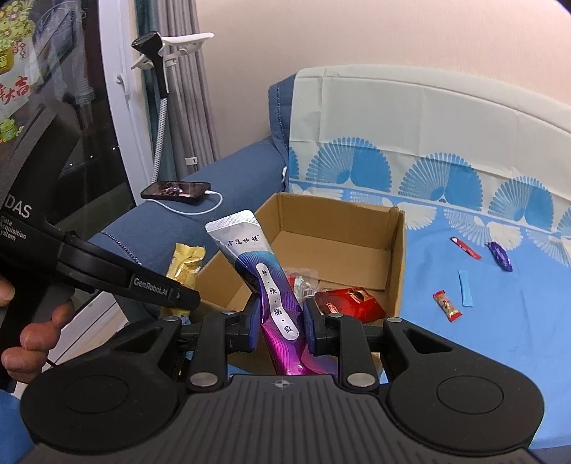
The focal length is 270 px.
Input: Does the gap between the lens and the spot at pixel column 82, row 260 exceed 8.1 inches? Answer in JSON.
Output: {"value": false}
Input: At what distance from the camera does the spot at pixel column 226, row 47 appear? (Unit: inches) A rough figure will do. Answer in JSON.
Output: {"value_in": 37}
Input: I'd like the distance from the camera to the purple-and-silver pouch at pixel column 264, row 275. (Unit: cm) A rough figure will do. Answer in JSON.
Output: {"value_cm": 15}
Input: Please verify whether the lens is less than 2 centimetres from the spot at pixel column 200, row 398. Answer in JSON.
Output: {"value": false}
